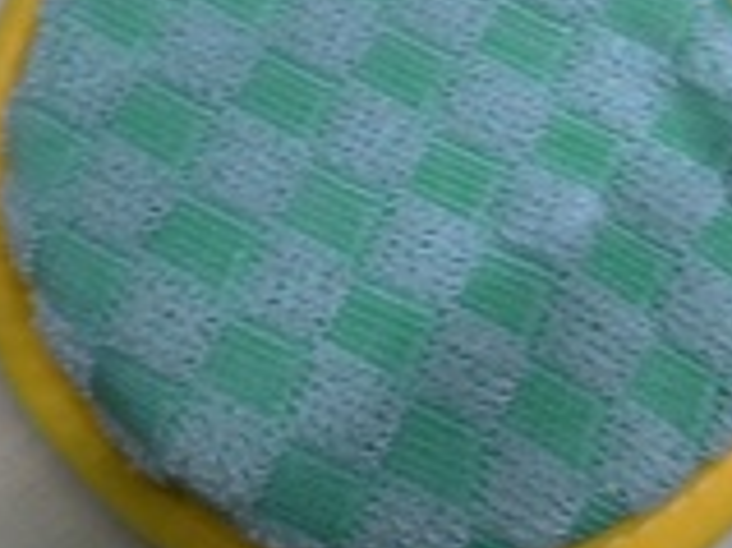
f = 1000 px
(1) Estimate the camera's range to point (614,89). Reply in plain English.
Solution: The distance from the camera to point (614,89) comes out to 5.2 inches.
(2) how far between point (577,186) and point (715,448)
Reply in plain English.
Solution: Point (715,448) lies at a distance from point (577,186) of about 1.4 inches.
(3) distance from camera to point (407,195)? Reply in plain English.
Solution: Seen from the camera, point (407,195) lies at a depth of 5.0 inches.
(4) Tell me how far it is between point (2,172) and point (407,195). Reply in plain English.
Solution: The segment joining point (2,172) and point (407,195) has a length of 2.1 inches.
